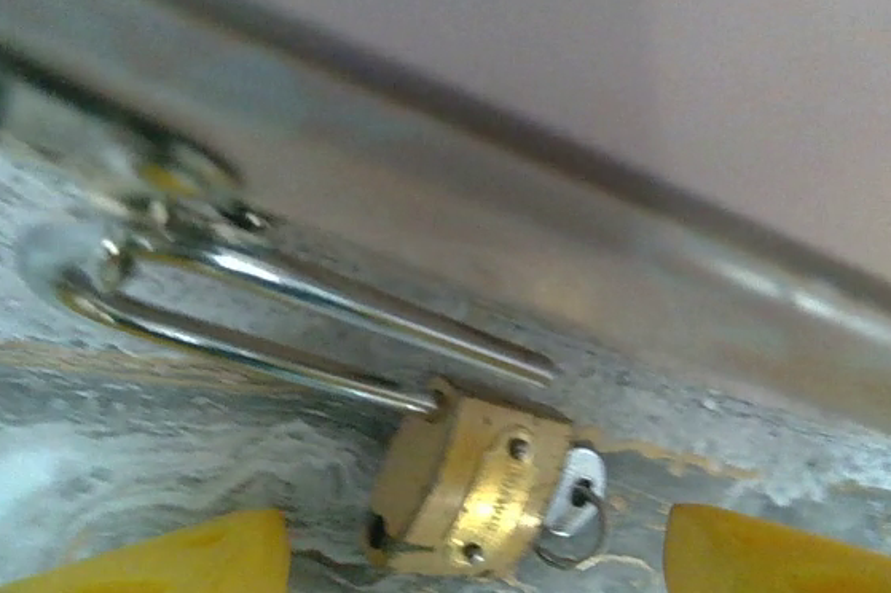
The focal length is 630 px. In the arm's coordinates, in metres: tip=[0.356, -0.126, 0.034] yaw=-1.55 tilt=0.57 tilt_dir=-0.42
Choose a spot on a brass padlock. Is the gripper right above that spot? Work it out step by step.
Brass padlock: pixel (474, 482)
Spot straight below the gripper: (456, 525)
Offset right in the image ≈ 0.003 m
Offset up in the image ≈ 0.007 m
Image right, in the arm's axes = (cos(yaw), sin(yaw)) = (cos(-1.55), sin(-1.55)) = (0.021, -1.000)
Image up, in the arm's axes = (-sin(yaw), cos(yaw)) = (1.000, 0.021)
Move = offset right · image right + offset up · image up = 0.003 · (0.021, -1.000) + 0.007 · (1.000, 0.021) = (0.007, -0.003) m
Goal = tip + move = (0.356, -0.126) + (0.007, -0.003) = (0.363, -0.129) m
Length of the move = √(0.007² + (-0.003)²) = 0.008 m
Lined up (within 0.02 m)? 0.008 < 0.02, so yes
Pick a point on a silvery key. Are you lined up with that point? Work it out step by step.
Silvery key: pixel (577, 491)
Spot straight below the gripper: (456, 525)
Offset right in the image ≈ 0.026 m
Offset up in the image ≈ 0.001 m
Image right, in the arm's axes = (cos(yaw), sin(yaw)) = (cos(-1.55), sin(-1.55)) = (0.021, -1.000)
Image up, in the arm's axes = (-sin(yaw), cos(yaw)) = (1.000, 0.021)
Move = offset right · image right + offset up · image up = 0.026 · (0.021, -1.000) + 0.001 · (1.000, 0.021) = (0.002, -0.026) m
Goal = tip + move = (0.356, -0.126) + (0.002, -0.026) = (0.358, -0.152) m
Length of the move = √(0.002² + (-0.026)²) = 0.026 m
Lined up (within 0.02 m)? 0.026 ≥ 0.02, so no
